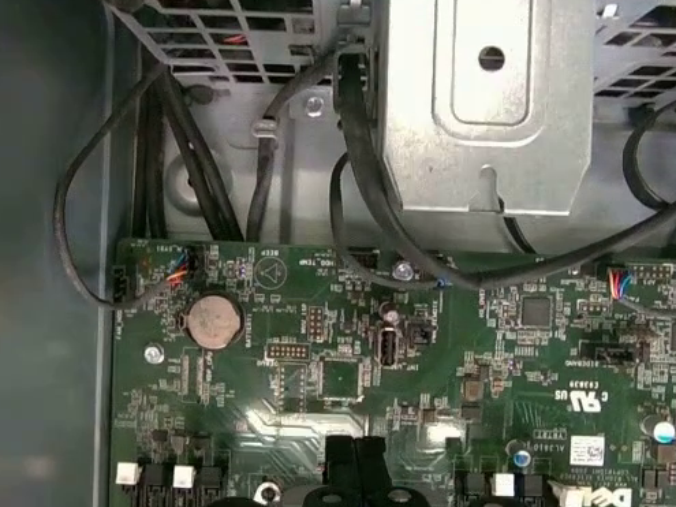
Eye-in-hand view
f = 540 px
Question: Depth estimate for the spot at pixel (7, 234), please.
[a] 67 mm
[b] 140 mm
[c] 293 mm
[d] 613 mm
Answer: b

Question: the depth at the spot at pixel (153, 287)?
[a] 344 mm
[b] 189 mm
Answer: b

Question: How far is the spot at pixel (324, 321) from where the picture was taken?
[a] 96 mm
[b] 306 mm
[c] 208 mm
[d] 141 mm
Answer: c

